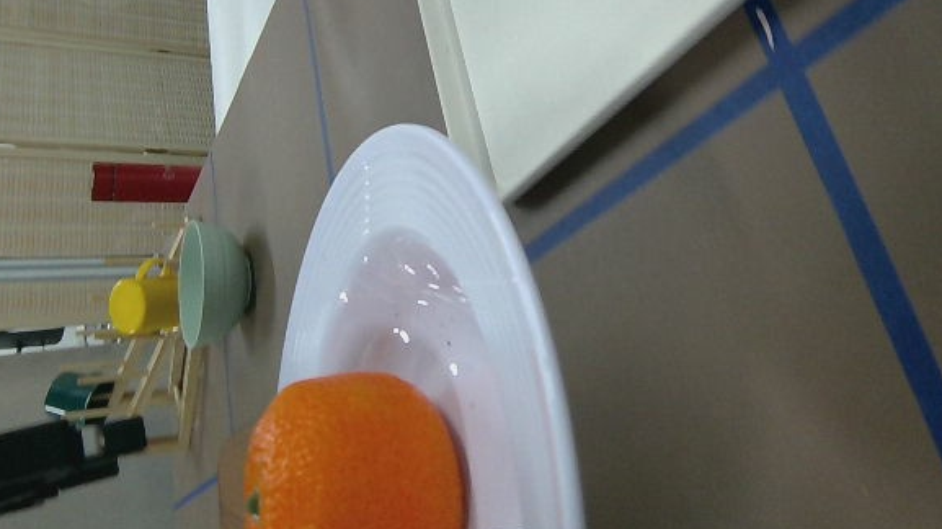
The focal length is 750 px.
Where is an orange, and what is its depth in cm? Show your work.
Pixel: (353, 467)
Edge pixels: (245, 466), (461, 466)
Size in the image = 461 − 245 = 216 px
True size ≈ 6.1 cm
Depth = focal length × true size / size in the image = 750 × 6.1 / 216 = 21.2 cm
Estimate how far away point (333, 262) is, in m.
0.256
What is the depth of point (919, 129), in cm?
21.5
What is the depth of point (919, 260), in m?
0.214
